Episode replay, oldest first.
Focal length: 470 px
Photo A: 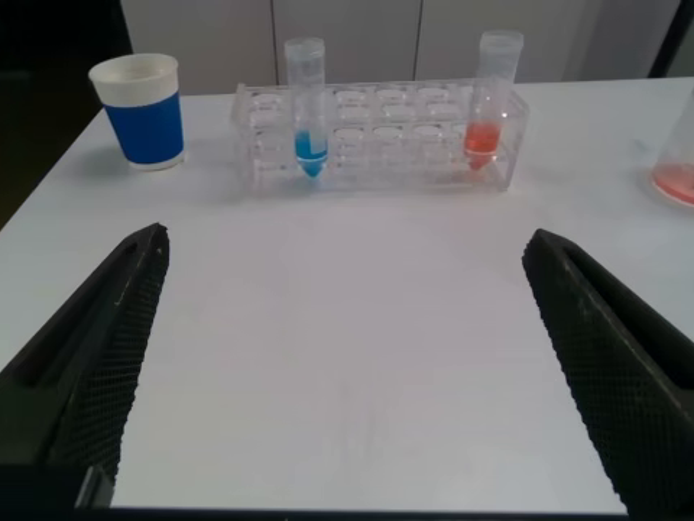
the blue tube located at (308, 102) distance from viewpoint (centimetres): 37.4
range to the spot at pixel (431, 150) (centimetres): 40.8
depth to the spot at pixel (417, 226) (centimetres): 38.8
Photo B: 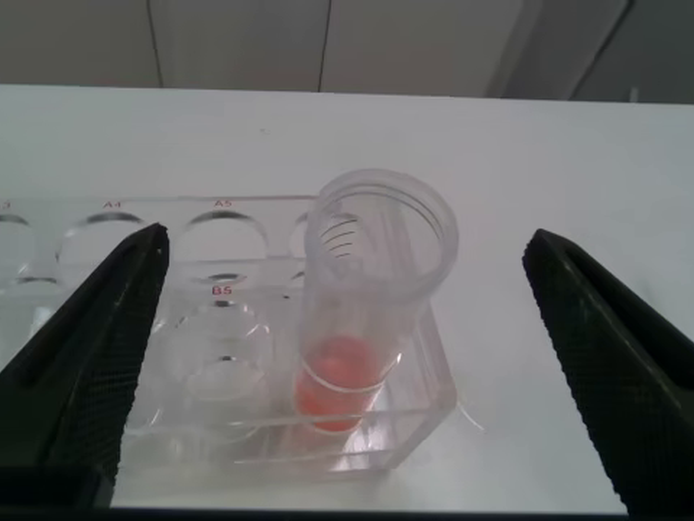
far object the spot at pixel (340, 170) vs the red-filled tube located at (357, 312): spot at pixel (340, 170)
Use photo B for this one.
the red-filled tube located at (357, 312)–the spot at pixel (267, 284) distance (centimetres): 5.3
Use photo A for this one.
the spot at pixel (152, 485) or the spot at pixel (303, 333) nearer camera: spot at pixel (152, 485)
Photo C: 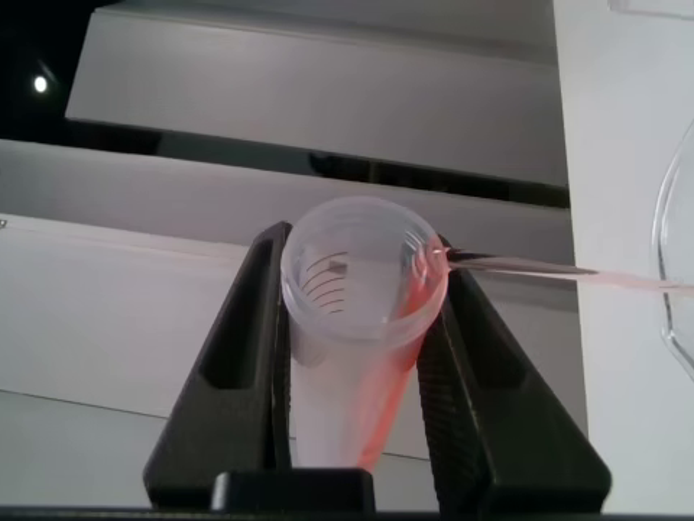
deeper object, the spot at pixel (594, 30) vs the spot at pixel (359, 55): spot at pixel (359, 55)
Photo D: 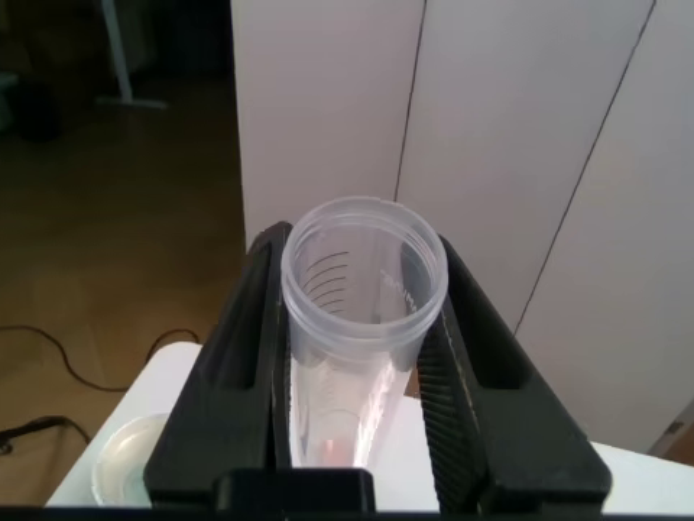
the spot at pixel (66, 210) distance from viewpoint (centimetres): 201.8
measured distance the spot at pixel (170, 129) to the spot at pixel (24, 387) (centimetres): 187.8
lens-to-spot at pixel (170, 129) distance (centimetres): 274.8
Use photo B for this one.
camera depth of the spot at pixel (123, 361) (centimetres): 8.8
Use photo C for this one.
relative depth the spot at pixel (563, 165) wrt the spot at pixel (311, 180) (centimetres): 46.4
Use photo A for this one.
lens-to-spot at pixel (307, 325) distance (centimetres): 30.7
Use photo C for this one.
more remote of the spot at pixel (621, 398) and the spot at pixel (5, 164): spot at pixel (5, 164)
